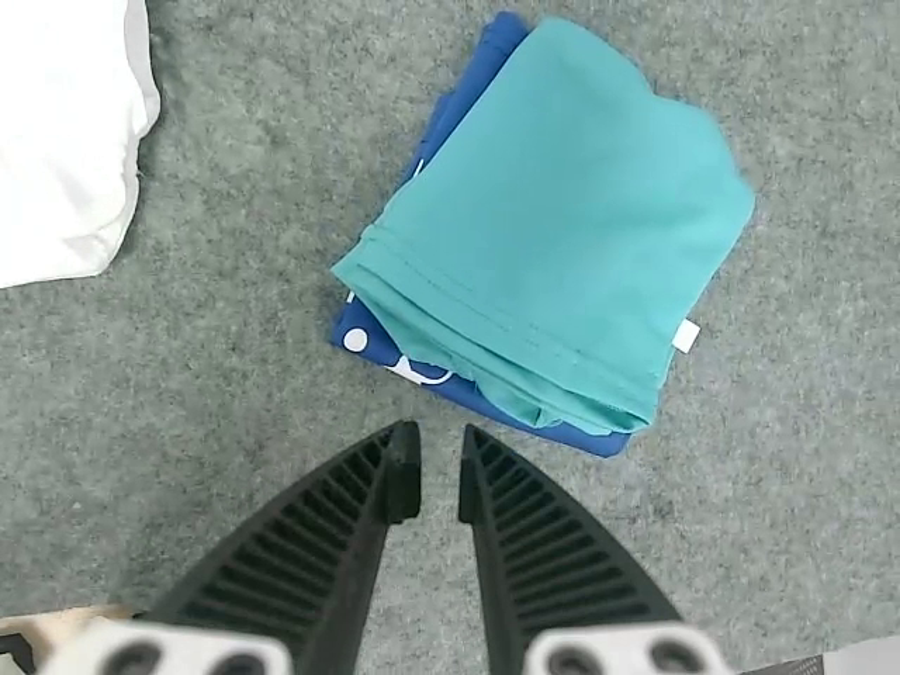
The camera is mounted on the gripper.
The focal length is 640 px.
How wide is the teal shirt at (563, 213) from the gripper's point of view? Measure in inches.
6 inches

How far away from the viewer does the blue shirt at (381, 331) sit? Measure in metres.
0.27 metres

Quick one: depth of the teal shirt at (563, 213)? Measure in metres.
0.28 metres

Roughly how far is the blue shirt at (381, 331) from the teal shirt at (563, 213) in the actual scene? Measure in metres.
0.09 metres

